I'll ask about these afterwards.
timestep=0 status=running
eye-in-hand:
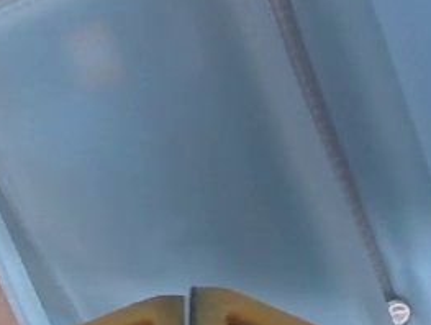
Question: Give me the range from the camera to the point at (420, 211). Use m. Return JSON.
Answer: {"value_m": 0.122}

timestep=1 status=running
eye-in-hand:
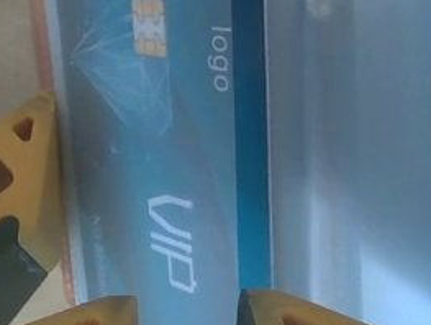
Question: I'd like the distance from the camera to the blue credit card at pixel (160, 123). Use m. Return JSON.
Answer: {"value_m": 0.128}

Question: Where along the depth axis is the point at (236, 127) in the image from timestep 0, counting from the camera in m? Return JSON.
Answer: {"value_m": 0.118}

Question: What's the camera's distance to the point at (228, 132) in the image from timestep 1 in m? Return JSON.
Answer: {"value_m": 0.120}

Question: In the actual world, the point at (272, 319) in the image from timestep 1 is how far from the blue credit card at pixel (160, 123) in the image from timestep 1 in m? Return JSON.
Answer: {"value_m": 0.055}

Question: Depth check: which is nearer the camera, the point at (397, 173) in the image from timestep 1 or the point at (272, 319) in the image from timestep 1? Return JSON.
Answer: {"value": "point at (272, 319) in the image from timestep 1"}

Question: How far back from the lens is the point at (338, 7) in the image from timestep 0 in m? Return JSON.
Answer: {"value_m": 0.114}

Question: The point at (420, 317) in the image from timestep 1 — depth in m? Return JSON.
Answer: {"value_m": 0.116}

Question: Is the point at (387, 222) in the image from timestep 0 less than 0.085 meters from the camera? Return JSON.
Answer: {"value": false}

